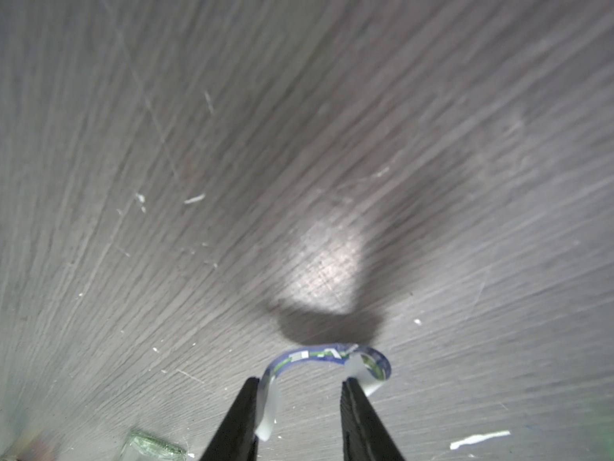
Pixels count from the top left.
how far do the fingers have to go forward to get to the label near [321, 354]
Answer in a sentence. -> Depth-wise, along the approach, the label near [321, 354] lies in front of the fingers by 1.1 cm.
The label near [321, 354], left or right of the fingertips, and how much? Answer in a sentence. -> I need to move sideways to line up with the label near [321, 354], and the move is 0.5 cm right.
